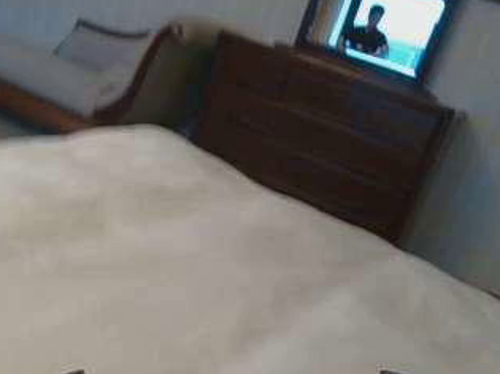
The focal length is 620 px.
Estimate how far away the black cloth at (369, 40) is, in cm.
303.8
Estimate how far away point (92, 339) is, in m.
0.64
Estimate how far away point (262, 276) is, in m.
0.92
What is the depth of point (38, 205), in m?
0.89
